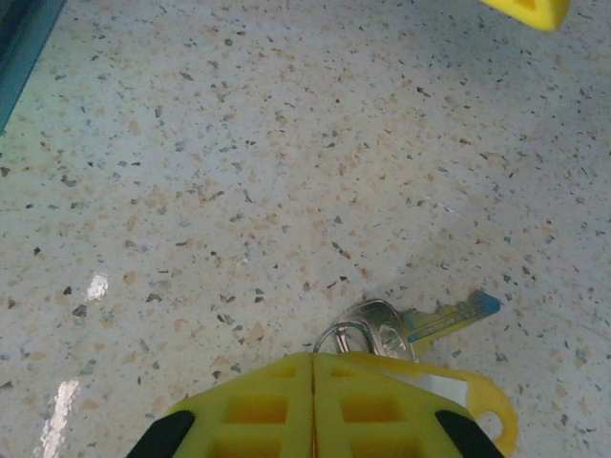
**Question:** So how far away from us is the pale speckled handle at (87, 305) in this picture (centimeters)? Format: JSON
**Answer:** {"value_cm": null}

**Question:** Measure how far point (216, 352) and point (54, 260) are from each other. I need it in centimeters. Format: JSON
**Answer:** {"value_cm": 4.9}

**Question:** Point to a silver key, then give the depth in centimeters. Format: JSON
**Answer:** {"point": [387, 332], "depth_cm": 10.5}

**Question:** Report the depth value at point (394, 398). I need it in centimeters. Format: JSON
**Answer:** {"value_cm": 7.0}

